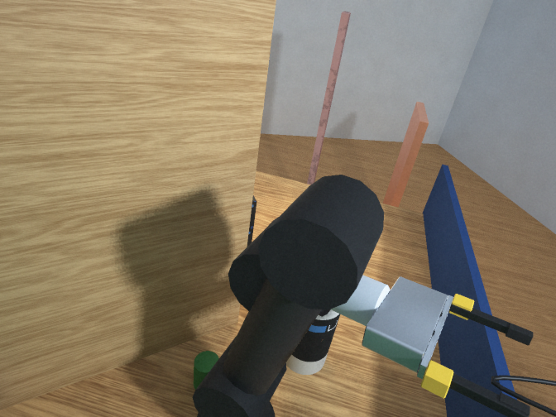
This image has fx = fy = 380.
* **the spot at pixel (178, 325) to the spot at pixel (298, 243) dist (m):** 0.48
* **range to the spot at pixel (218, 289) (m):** 0.72
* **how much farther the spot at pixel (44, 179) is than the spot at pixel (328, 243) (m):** 0.15
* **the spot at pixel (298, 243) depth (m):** 0.33
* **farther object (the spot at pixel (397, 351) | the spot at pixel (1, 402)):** spot at pixel (1, 402)
